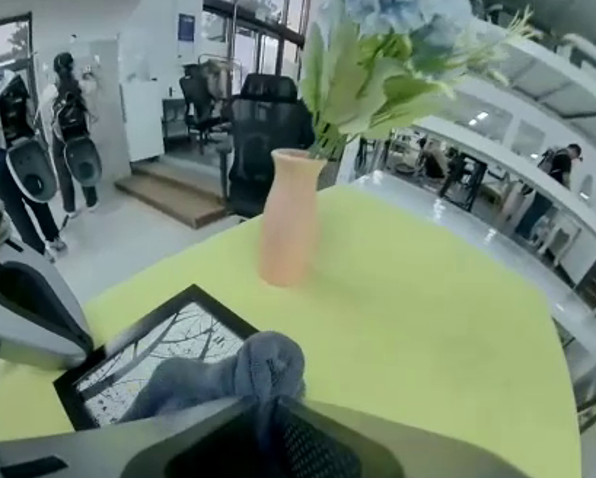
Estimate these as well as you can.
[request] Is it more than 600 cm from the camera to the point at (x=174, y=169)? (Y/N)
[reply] N
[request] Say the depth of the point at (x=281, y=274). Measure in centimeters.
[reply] Around 22.8 cm.
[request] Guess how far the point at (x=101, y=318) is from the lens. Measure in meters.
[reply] Its depth is about 0.153 m.
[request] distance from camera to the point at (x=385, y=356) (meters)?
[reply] Depth: 0.184 m.
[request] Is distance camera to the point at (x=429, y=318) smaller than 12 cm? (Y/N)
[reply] N
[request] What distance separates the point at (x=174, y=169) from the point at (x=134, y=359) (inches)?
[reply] Just about 110.4 in.
